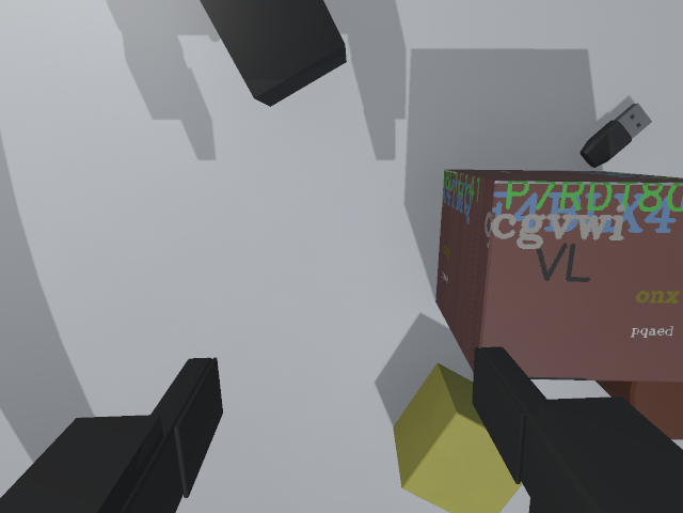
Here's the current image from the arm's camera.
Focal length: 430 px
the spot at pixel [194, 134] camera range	22.2 centimetres
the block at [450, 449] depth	20.7 centimetres
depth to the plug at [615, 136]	20.9 centimetres
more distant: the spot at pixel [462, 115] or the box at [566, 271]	the spot at pixel [462, 115]
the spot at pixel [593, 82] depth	21.1 centimetres
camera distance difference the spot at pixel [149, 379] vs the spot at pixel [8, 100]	3.7 centimetres
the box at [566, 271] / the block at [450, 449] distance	10.7 centimetres
